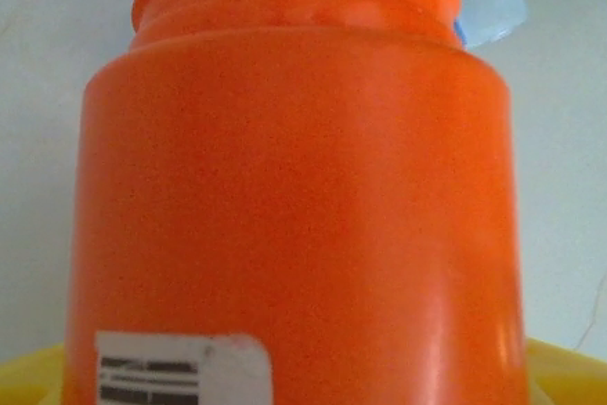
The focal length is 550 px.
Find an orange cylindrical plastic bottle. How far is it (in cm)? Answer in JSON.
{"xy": [295, 187], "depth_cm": 5.1}
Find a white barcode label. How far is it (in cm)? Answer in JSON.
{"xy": [184, 401], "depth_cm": 5.0}
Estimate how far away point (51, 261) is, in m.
0.122
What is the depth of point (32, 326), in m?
0.119
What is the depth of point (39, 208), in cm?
12.3
